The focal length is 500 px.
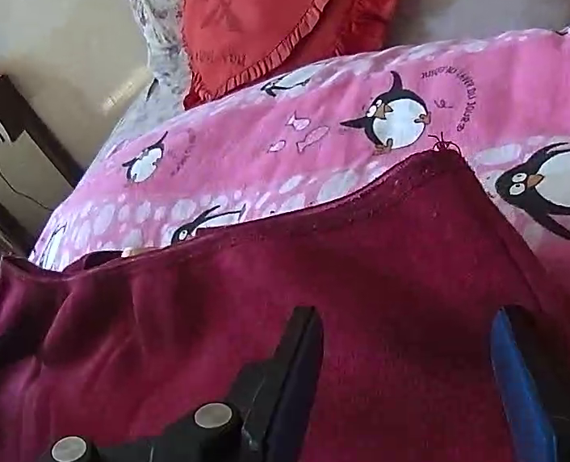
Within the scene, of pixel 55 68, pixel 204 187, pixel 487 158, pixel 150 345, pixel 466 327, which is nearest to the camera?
pixel 466 327

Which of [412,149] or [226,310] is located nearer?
[226,310]

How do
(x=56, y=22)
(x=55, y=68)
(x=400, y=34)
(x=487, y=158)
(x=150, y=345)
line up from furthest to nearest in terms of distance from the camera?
(x=55, y=68)
(x=56, y=22)
(x=400, y=34)
(x=150, y=345)
(x=487, y=158)

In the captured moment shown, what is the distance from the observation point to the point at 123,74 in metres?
1.445

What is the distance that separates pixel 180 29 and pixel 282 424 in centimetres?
87.2

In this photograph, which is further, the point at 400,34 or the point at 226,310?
the point at 400,34

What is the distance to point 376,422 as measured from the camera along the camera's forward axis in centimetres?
13.6

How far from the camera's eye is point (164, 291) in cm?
21.6

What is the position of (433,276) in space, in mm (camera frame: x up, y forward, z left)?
(-15, 148, -45)

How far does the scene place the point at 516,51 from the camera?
0.217 meters

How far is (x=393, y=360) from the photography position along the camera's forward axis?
144 millimetres

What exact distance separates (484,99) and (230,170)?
0.513 feet

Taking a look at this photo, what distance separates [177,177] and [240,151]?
4.8cm

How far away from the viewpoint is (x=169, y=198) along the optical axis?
0.316 metres

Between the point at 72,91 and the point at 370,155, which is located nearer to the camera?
the point at 370,155

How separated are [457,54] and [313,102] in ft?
0.299

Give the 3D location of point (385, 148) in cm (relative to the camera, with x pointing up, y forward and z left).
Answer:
(3.9, 23.3, -4.8)

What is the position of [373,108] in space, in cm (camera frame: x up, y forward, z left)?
(6.6, 25.8, -4.6)

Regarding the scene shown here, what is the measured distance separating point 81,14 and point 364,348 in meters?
1.490

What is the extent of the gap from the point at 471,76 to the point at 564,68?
0.048 metres

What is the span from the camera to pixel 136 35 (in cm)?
132.6

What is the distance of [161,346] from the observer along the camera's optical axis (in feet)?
0.688

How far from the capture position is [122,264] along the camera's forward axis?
0.242m
